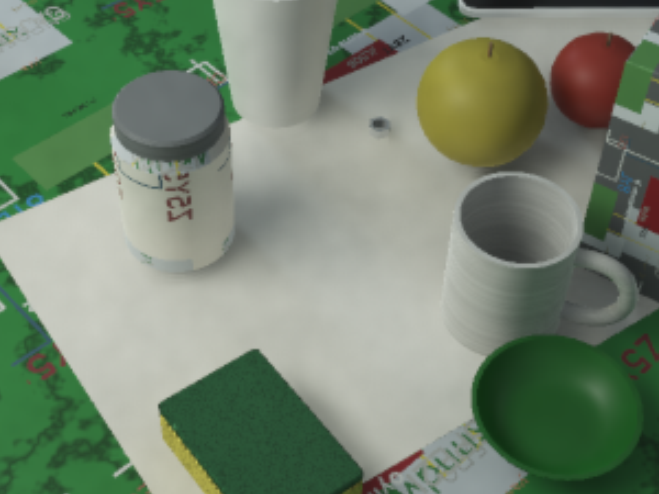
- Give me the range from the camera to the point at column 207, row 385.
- about 63.1 centimetres
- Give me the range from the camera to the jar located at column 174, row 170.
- about 65.1 centimetres
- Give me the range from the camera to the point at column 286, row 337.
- about 69.1 centimetres
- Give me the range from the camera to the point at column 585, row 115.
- about 77.8 centimetres
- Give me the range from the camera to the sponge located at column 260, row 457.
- about 60.5 centimetres
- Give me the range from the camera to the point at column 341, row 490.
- about 59.6 centimetres
